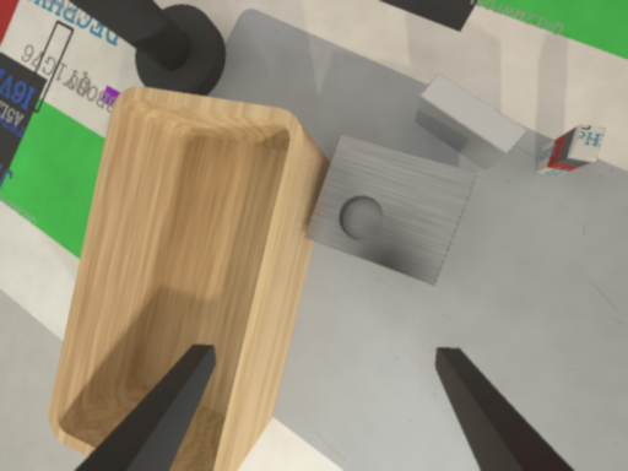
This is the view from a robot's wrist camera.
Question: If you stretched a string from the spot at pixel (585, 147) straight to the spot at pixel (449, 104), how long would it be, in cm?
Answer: 8

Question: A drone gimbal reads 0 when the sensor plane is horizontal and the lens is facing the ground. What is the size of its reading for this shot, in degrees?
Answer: 14

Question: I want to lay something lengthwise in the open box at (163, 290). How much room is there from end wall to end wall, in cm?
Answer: 25

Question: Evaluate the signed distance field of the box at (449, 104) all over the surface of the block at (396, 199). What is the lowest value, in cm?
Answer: 2

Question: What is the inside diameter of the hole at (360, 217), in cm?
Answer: 3

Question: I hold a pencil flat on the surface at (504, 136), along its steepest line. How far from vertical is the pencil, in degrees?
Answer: 90

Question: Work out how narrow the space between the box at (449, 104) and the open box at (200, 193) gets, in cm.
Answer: 8

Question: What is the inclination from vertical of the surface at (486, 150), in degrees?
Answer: 0

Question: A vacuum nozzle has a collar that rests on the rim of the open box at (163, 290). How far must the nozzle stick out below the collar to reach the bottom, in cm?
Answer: 8

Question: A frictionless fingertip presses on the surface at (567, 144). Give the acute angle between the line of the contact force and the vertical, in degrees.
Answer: 90

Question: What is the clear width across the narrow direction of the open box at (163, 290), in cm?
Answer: 13

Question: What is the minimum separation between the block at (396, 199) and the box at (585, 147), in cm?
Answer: 5

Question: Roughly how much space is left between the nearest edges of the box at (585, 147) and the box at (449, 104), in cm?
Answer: 3

